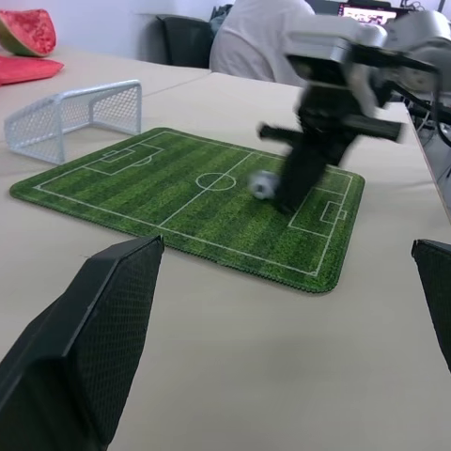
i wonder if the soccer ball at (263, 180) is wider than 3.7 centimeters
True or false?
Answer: false
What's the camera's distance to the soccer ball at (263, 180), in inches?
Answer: Its depth is about 11.3 inches.
